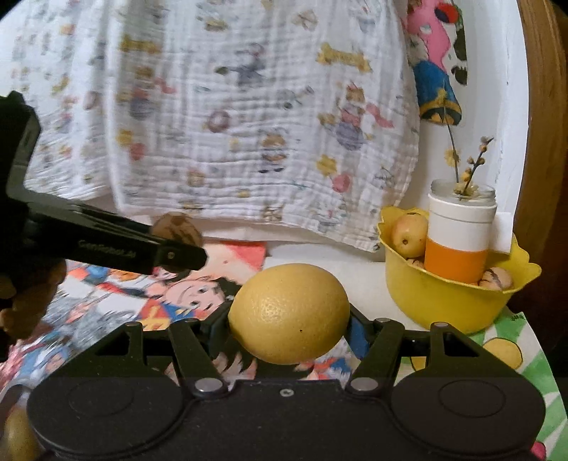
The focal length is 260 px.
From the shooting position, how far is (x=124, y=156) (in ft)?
1.087

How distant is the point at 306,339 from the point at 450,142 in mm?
370

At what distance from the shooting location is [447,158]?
0.302 metres

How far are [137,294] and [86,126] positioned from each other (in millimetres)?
327

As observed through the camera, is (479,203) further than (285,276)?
Yes

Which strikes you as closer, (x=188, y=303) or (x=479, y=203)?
(x=479, y=203)

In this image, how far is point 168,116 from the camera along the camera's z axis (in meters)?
0.335

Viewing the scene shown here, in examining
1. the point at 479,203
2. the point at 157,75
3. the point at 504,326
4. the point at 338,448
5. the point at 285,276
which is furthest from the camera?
the point at 157,75

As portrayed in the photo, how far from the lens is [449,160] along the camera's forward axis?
0.991 feet

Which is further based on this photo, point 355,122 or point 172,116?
point 172,116

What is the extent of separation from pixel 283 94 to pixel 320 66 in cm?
6.3

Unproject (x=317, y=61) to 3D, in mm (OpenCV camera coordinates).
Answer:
(39, -237, 282)

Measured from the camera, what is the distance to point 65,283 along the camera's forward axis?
335 mm

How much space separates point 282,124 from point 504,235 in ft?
1.075

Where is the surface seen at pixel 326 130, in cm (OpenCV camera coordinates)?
(5.1, -14.9, 32.2)

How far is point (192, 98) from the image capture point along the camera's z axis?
0.326 m

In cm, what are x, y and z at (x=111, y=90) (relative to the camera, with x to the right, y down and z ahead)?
(-26.7, -23.4, 28.6)

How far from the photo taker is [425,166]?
0.341 metres

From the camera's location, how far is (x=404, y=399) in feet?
0.151

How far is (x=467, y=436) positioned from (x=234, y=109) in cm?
38.9

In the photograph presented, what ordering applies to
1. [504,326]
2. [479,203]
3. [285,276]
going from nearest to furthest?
[285,276] < [479,203] < [504,326]

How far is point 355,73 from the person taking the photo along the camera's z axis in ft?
0.910

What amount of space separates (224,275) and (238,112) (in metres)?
0.243
